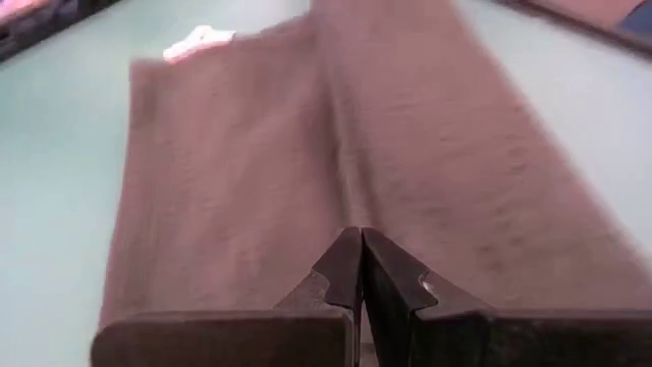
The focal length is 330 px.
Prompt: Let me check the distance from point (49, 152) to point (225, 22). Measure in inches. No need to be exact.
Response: Roughly 7 in in a straight line.

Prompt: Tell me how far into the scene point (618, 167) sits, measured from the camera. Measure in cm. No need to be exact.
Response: Maybe 15 cm.

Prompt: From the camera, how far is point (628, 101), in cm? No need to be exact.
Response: Point (628, 101) sits about 16 cm away.

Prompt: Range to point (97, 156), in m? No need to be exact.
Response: Estimated at 0.22 m.

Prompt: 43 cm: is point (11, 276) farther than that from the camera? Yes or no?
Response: no

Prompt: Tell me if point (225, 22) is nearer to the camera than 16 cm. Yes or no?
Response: no

